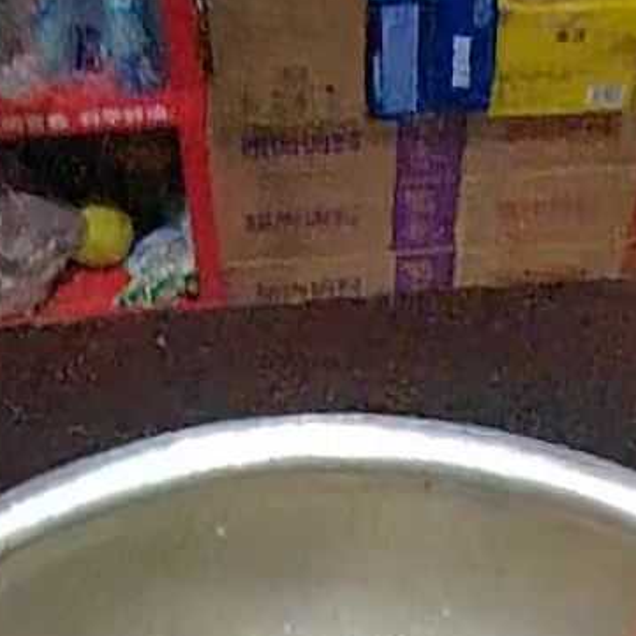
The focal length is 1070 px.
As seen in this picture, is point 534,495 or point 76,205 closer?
point 534,495

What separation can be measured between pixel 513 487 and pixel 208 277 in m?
1.09

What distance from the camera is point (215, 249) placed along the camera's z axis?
5.236 feet

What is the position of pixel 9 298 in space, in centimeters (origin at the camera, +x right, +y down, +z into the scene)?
(-47.3, -2.9, 161.8)

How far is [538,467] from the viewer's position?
54.6cm

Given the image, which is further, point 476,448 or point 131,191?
point 131,191

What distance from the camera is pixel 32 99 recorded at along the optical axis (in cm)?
137.7

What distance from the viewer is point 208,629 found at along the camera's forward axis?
2.188 feet

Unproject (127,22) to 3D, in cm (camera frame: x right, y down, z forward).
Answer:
(-24.2, -37.7, 133.5)

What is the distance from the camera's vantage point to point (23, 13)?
133.6 cm

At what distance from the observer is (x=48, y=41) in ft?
4.46

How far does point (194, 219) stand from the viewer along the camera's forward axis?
1.57 metres

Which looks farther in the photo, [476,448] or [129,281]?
[129,281]

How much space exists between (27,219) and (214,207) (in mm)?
283

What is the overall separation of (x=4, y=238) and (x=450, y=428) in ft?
3.76

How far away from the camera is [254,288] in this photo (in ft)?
5.41

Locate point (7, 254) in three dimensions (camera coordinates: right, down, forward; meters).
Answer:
(-0.462, -0.094, 1.568)

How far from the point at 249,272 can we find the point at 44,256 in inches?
12.32

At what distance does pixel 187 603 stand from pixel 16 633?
10.2cm

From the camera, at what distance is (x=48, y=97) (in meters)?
1.38

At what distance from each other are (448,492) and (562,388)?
61.9 centimetres
